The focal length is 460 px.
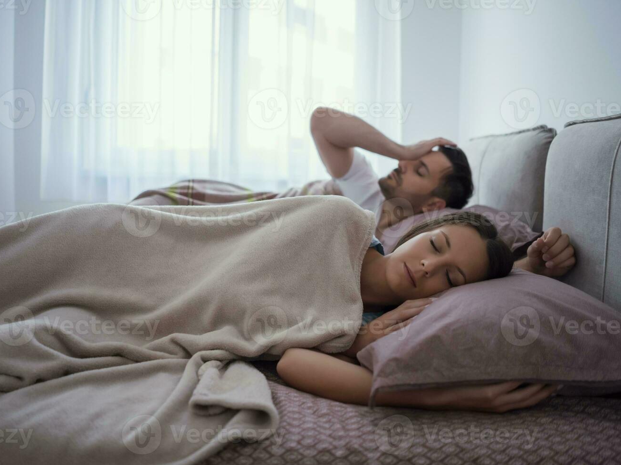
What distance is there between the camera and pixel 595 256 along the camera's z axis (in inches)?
43.8

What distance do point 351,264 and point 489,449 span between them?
1.60 feet

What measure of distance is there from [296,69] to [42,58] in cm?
155

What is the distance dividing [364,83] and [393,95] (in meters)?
0.21

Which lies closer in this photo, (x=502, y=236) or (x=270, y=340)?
(x=270, y=340)

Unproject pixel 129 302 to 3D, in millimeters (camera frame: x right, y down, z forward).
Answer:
(-387, 151, 980)

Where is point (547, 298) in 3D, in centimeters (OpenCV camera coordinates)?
(44, 12, 88)

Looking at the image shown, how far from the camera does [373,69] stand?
3113 millimetres

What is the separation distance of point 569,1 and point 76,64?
8.50 feet

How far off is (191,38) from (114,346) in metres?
2.42

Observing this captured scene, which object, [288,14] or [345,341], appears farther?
[288,14]

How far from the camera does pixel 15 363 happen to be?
78 centimetres

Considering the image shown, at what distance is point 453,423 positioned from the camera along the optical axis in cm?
78

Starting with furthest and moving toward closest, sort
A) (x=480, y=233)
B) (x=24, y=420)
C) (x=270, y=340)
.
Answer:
(x=480, y=233), (x=270, y=340), (x=24, y=420)

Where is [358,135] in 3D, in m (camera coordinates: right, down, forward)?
(0.21, -0.43, 2.05)

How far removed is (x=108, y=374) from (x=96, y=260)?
31 cm

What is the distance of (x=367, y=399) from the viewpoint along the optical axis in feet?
2.75

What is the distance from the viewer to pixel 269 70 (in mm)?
2970

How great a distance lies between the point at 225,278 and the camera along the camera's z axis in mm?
1001

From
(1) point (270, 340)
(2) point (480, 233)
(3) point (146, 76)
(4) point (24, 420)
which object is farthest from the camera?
(3) point (146, 76)

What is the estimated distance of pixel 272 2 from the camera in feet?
9.62

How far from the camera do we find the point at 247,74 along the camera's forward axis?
295 centimetres
